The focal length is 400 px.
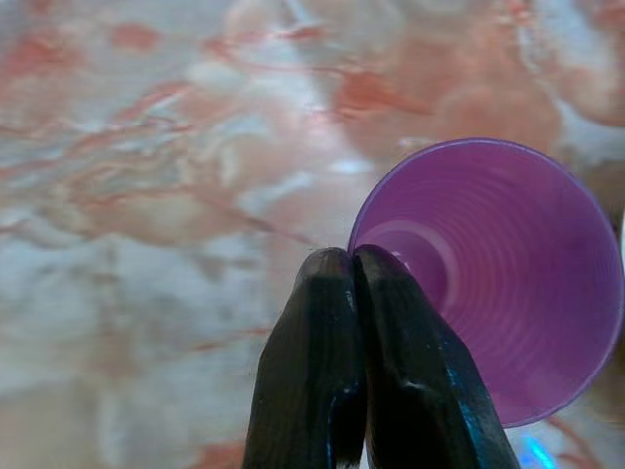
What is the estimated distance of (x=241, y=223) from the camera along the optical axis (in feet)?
0.634

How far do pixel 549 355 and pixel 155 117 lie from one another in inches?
7.95

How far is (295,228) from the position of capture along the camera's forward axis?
194mm

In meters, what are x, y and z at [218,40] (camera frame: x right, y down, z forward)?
(-0.056, -0.109, 0.221)

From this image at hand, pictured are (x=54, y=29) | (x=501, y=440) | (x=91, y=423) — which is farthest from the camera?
(x=54, y=29)

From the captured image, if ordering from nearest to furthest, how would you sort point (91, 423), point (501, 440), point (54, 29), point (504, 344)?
point (501, 440), point (504, 344), point (91, 423), point (54, 29)

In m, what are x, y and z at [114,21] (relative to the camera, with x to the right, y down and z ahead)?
(-0.115, -0.120, 0.222)

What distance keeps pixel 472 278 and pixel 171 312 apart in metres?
0.131

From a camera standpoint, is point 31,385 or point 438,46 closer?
point 31,385

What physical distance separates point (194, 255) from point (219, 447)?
8.5cm

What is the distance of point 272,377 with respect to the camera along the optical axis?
0.060m

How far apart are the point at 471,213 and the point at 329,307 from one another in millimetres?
91

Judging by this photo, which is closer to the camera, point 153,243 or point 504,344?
point 504,344

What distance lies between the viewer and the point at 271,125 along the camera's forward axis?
208 millimetres

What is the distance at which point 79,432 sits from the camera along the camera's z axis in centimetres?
16.5

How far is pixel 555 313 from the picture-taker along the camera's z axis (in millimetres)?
118

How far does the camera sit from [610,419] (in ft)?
0.564

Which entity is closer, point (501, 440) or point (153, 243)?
point (501, 440)

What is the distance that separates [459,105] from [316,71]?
80 millimetres

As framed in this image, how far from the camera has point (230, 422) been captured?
0.553 feet

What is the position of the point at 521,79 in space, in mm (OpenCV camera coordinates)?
(115, -87, 222)

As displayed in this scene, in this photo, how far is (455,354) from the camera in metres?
0.062

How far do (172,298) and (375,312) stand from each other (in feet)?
0.452
